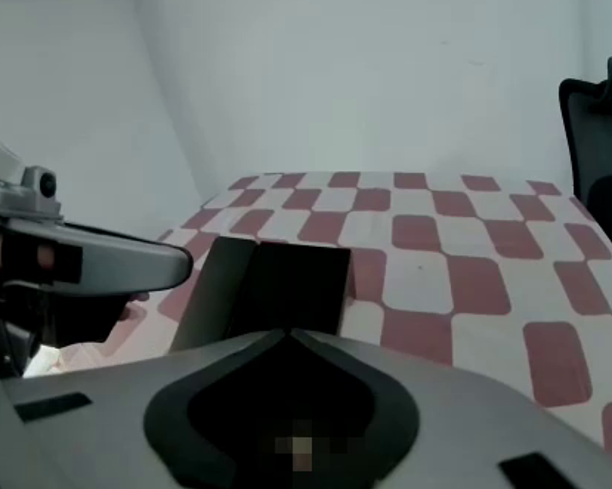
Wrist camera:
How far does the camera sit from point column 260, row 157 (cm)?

Estimated at 115.7 cm.

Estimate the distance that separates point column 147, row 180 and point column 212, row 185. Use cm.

I get 43.3 cm.

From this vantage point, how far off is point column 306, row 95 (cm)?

Close to 86.8 cm.

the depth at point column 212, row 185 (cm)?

142.1 cm or so.

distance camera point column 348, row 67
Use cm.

The depth is 74.2 cm.

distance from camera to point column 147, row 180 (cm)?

Looks like 112.2 cm.

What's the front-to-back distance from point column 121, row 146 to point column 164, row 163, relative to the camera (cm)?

My estimate is 27.7 cm.

